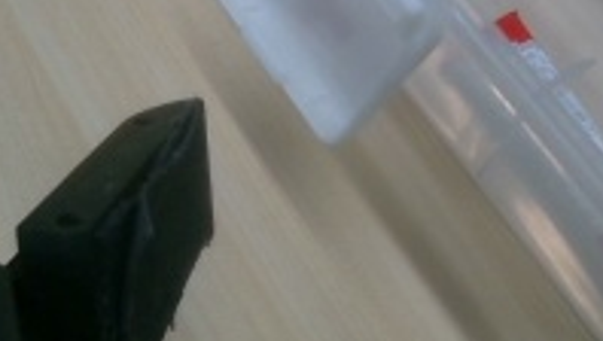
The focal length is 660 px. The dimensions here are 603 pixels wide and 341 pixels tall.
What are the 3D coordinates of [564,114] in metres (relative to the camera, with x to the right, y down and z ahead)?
(0.091, -0.019, 0.220)

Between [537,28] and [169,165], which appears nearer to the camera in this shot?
[169,165]

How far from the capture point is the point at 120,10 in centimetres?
25.4

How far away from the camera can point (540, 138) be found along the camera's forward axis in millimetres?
224

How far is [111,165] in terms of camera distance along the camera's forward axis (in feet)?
0.27

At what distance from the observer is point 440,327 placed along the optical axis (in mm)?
220

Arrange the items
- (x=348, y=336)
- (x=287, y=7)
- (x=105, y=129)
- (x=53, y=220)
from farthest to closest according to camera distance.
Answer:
(x=105, y=129) > (x=348, y=336) > (x=287, y=7) > (x=53, y=220)

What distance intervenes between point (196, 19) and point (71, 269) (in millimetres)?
193

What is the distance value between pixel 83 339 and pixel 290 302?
15.7 cm

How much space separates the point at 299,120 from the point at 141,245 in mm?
164

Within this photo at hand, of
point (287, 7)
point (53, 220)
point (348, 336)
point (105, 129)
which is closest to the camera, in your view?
point (53, 220)

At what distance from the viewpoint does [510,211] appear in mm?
225

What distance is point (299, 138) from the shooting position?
0.24 meters

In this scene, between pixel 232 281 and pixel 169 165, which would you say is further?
pixel 232 281

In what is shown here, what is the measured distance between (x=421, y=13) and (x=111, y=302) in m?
0.10

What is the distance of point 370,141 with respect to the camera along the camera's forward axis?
23.4 cm

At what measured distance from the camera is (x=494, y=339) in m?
0.22

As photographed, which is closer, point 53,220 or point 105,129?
point 53,220

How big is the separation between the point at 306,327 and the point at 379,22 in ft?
0.37

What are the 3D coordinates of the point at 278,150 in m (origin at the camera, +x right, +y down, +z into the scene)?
(-0.007, -0.007, 0.237)

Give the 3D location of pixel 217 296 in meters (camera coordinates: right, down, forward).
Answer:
(-0.027, 0.041, 0.229)

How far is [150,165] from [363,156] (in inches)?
6.14

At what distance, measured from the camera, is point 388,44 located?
154 millimetres
